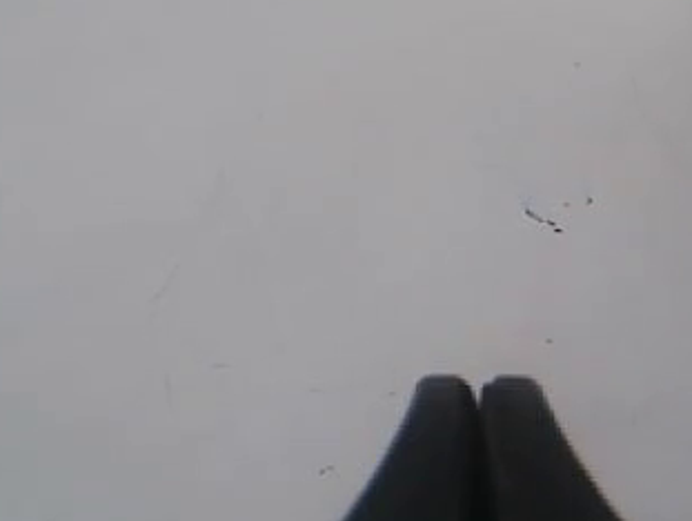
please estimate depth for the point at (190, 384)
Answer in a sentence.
Measured from the camera, the point at (190, 384) is 12.0in away.
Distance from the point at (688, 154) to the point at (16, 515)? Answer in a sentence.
From the point at (16, 515) to the point at (688, 154) it is 8.6in.
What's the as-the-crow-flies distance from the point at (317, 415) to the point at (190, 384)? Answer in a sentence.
The vector from the point at (317, 415) to the point at (190, 384) has a length of 1.4in.
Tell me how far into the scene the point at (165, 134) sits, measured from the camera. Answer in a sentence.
In camera coordinates, the point at (165, 134) has a depth of 14.7in.
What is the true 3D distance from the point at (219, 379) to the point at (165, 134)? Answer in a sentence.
The point at (219, 379) and the point at (165, 134) are 4.2in apart.
